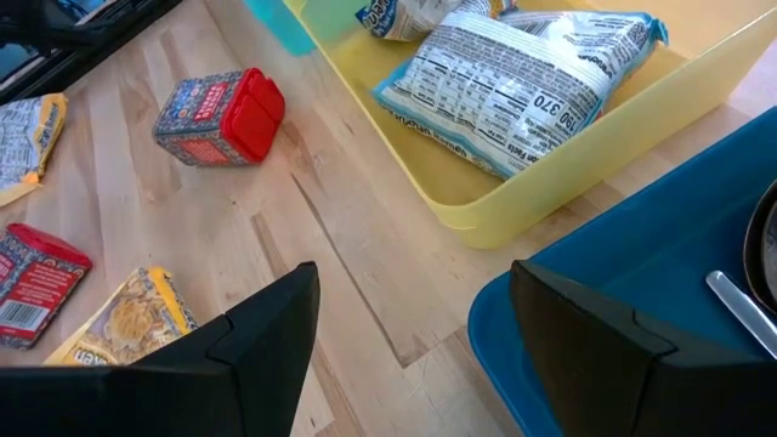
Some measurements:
Starting from the current fingertip position, how should the arm move in the gripper frame to reach the small red container near (220, 119)?

Left: 130 mm, then up: 21 mm, then forward: 193 mm

how much further forward from fingertips to the blue tray near (644, 253)

About 64 mm

For alignment with the blue tray near (644, 253), is a rightward move of the end effector required?

Yep

How far forward is the silver metal handle near (737, 301), measured from the fingertips along where the gripper points?

About 42 mm

sideways offset the silver metal handle near (737, 301) vs gripper

Right: 134 mm

